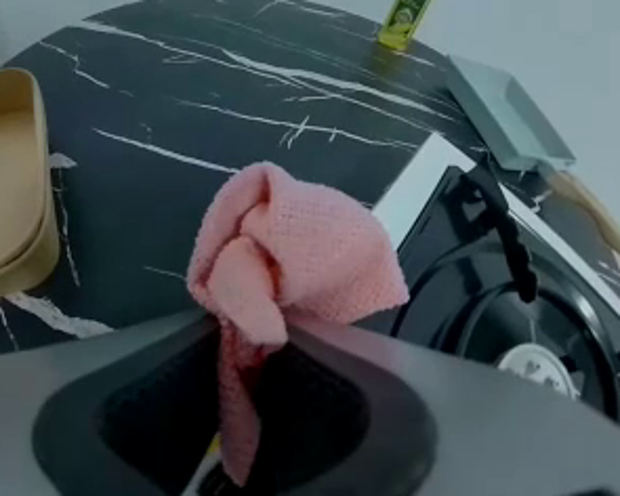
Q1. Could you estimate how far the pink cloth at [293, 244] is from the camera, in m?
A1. 0.10 m

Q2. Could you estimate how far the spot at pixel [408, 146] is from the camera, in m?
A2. 0.33 m

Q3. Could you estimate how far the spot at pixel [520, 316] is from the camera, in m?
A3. 0.16 m

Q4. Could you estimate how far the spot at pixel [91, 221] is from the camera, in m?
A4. 0.19 m

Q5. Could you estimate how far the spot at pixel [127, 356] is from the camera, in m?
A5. 0.07 m

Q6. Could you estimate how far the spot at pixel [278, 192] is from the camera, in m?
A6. 0.10 m

